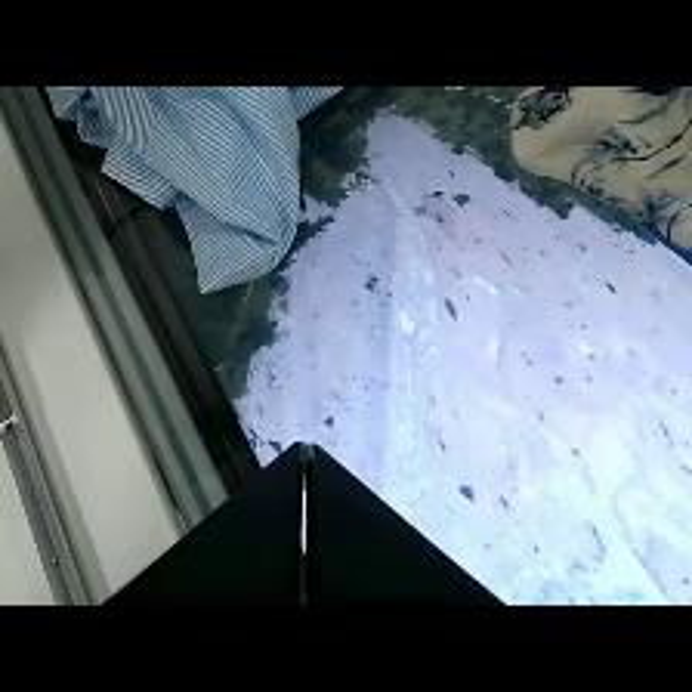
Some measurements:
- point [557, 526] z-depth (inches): 16.9
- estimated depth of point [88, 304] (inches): 24.1
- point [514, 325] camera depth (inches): 18.9
